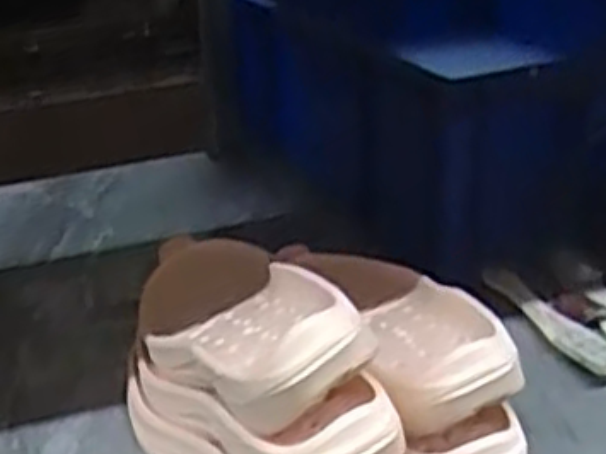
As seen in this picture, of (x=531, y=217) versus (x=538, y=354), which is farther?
(x=531, y=217)

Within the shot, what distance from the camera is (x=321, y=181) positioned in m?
1.005

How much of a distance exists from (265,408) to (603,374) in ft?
0.967

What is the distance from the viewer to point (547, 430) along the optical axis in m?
0.661

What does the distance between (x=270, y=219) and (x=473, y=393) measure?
1.600ft

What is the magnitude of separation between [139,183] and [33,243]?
0.143 metres

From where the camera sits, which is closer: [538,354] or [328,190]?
[538,354]

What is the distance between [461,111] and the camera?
0.790 meters

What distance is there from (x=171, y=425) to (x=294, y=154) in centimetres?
43.6

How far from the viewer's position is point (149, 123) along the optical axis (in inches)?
70.38

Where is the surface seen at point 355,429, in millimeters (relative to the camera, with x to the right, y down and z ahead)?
(25, 97, 511)

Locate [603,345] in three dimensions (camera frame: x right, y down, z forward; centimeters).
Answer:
(20.0, 8.0, 73.7)

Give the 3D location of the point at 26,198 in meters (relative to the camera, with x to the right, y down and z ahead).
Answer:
(-0.280, -0.029, 1.048)

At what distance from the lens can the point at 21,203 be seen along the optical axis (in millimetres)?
1040

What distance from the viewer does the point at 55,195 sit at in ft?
3.446

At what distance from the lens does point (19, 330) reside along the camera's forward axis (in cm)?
82.9

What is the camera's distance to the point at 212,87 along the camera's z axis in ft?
3.678

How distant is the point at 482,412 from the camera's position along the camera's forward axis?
58.9 cm

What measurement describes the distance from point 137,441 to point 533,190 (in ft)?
1.224

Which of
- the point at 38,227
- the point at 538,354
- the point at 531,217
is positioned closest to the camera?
the point at 538,354

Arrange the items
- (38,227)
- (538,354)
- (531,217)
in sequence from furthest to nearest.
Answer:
(38,227) > (531,217) > (538,354)

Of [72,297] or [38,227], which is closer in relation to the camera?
[72,297]

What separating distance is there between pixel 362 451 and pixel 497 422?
0.110 m
